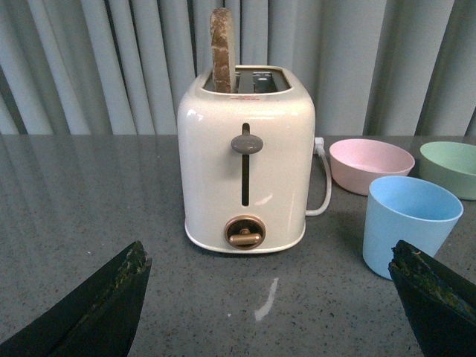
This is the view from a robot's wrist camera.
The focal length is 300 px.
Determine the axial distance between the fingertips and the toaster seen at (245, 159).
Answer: 135mm
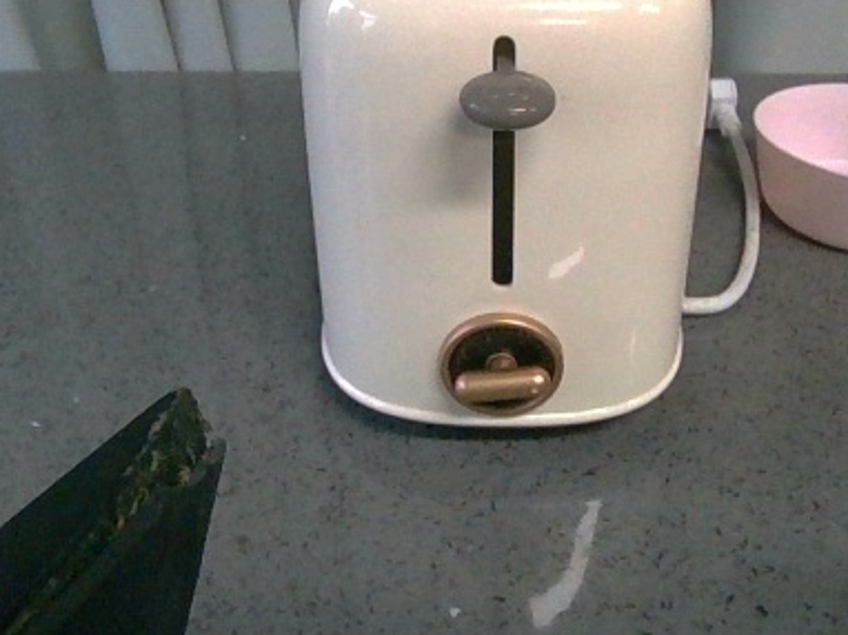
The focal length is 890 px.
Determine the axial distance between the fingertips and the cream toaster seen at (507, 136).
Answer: 134mm
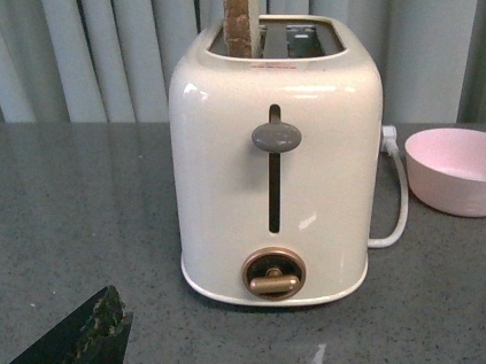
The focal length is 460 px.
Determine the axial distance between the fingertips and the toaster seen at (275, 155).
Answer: 134mm
